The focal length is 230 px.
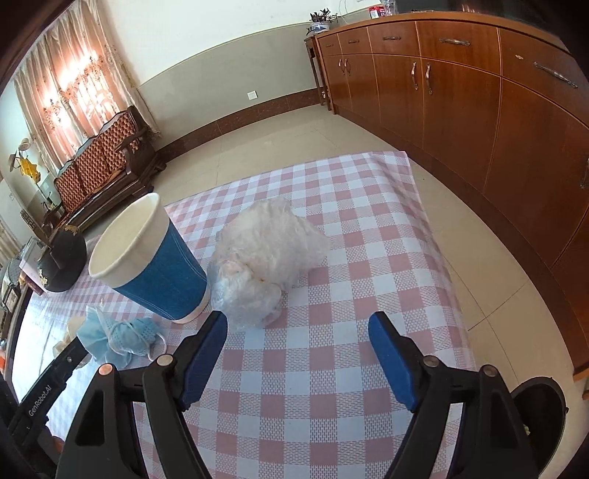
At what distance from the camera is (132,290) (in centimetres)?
11.2

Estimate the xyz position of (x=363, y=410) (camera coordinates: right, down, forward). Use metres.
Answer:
(0.035, 0.082, 0.095)

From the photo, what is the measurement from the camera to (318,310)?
142mm

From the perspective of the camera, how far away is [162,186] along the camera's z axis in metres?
1.673

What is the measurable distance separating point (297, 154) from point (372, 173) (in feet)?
4.022

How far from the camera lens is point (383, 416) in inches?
3.53

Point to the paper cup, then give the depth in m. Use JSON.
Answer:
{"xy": [154, 261], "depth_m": 0.114}

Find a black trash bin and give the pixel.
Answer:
(541, 409)

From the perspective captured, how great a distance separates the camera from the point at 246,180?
0.279 meters

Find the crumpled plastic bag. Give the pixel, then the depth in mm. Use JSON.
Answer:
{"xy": [265, 258], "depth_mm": 136}

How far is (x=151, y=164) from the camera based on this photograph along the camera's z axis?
5.796 feet

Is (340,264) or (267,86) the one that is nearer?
(340,264)

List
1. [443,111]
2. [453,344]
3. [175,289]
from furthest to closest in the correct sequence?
[443,111], [175,289], [453,344]

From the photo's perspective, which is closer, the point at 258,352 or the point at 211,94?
the point at 258,352

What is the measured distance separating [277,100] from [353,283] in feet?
7.998

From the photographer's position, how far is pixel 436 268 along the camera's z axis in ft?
0.472

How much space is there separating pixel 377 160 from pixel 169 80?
96.36 inches

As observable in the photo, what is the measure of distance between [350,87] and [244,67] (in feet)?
3.887

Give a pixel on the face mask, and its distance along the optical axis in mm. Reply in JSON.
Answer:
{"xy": [117, 335], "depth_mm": 125}

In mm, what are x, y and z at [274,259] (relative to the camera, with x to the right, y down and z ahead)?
(-14, 3, 137)

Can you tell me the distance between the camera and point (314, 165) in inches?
10.17
